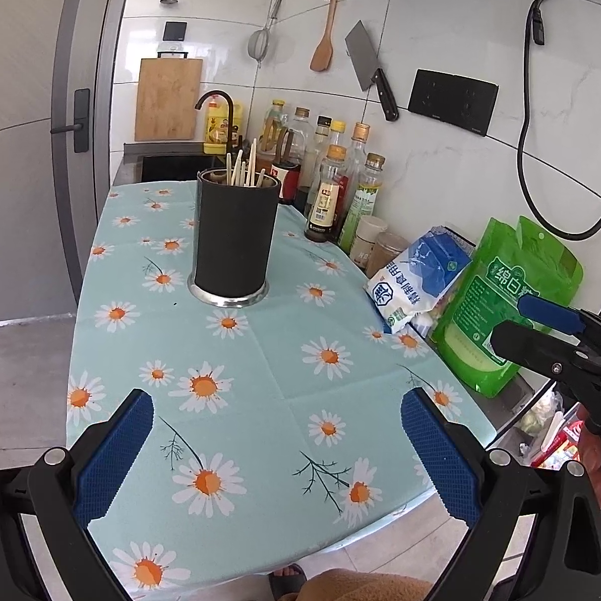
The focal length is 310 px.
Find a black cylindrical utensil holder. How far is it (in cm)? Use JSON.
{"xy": [233, 238], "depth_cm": 36.5}
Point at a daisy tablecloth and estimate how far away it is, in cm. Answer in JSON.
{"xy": [268, 372], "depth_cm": 33.9}
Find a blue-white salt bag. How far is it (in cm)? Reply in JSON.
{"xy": [416, 281], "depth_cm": 44.0}
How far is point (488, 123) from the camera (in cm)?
31.9
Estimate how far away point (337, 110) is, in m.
0.641
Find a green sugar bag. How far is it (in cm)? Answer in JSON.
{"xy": [504, 301], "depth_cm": 32.4}
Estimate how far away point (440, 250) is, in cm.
41.2
